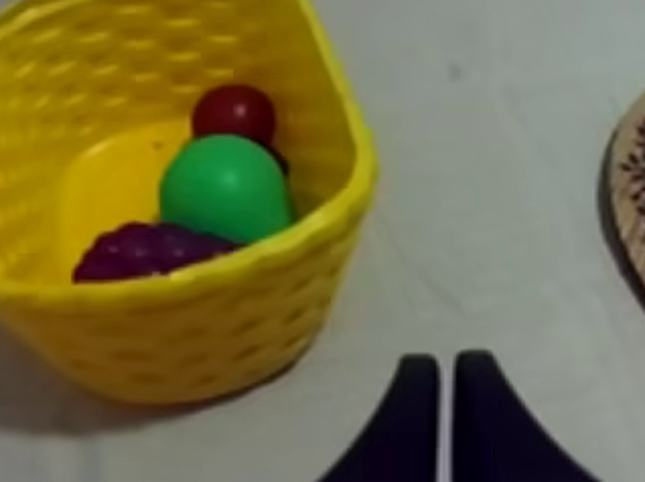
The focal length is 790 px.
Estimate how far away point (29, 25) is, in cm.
37.7
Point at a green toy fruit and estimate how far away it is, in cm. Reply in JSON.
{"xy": [222, 195], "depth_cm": 35.6}
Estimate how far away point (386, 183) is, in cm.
43.5
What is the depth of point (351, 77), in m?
0.504
